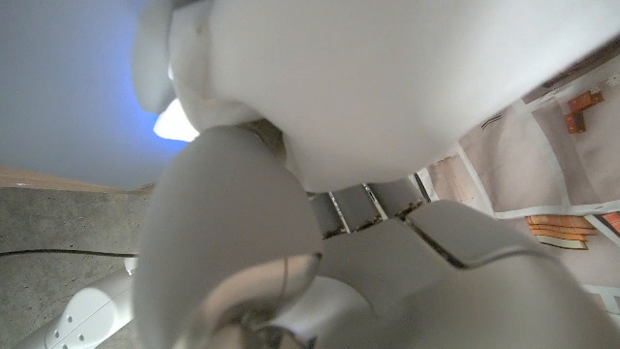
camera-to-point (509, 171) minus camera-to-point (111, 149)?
~34 cm
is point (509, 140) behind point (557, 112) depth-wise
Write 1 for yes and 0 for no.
1
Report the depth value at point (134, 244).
~61 cm
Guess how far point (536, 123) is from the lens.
~43 cm
